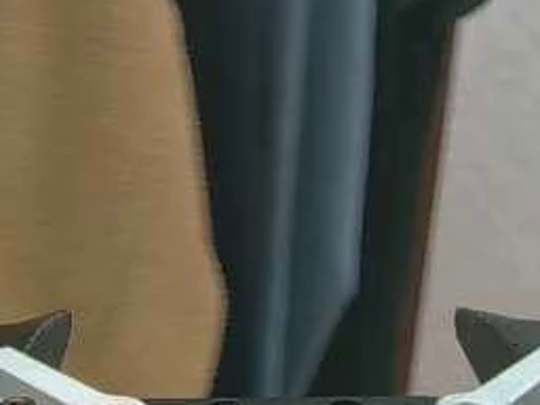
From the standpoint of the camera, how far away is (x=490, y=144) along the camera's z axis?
171.2cm

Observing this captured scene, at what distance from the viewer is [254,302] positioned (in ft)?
1.596

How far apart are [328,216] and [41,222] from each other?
21.0 centimetres

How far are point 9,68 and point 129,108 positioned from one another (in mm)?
53

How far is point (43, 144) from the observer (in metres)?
0.345

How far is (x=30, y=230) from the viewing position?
1.143 feet

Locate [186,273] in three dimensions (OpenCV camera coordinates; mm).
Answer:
(-38, 31, 378)

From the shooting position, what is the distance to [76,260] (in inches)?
14.01

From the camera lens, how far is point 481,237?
175.6 centimetres

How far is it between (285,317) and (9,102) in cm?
23.8

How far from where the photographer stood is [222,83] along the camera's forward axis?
0.457 metres

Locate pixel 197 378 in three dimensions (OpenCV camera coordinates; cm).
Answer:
(-3.4, 8.1, 39.3)

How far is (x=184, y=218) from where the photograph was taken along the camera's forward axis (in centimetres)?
37.4

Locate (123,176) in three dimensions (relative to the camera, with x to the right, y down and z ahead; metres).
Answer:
(-0.064, -0.012, 0.356)

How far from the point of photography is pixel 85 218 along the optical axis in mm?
354
